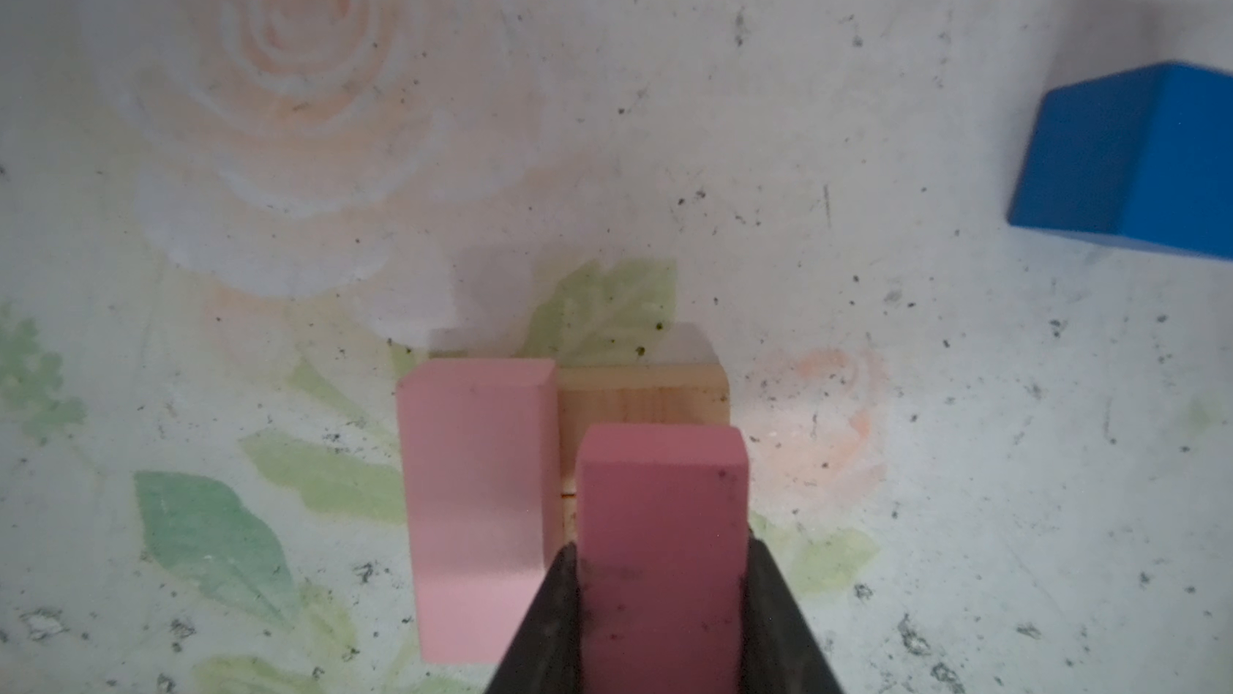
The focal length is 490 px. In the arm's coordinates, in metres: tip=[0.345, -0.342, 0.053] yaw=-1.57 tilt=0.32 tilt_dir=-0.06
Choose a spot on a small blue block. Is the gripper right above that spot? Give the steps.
Small blue block: pixel (1159, 157)
Where the gripper would land: (657, 580)
Offset right in the image ≈ 0.092 m
Offset up in the image ≈ 0.074 m
Image right, in the arm's axes = (cos(yaw), sin(yaw)) = (cos(-1.57), sin(-1.57)) = (0.001, -1.000)
Image up, in the arm's axes = (-sin(yaw), cos(yaw)) = (1.000, 0.001)
Move = offset right · image right + offset up · image up = 0.092 · (0.001, -1.000) + 0.074 · (1.000, 0.001) = (0.074, -0.092) m
New position = tip + move = (0.345, -0.342) + (0.074, -0.092) = (0.419, -0.434) m
Distance to move = √(0.074² + (-0.092)²) = 0.118 m
Lined up (within 0.02 m)? 0.118 ≥ 0.02, so no
